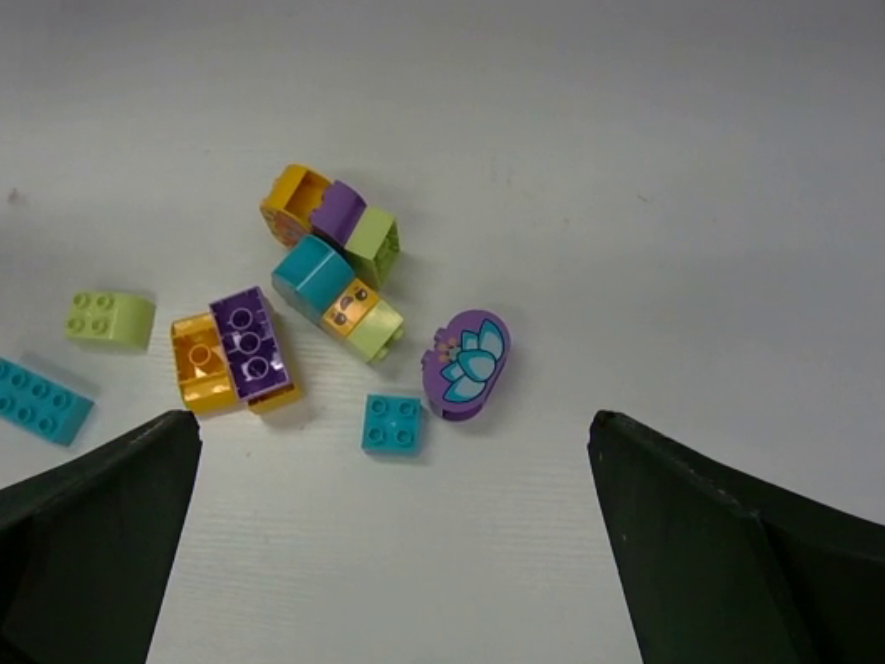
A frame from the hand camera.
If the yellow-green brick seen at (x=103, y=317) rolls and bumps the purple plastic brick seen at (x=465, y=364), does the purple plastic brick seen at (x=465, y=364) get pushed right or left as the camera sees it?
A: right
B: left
A
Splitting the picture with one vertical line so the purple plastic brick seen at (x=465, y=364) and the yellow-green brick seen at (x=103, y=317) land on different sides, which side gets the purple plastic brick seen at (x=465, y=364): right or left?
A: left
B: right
B
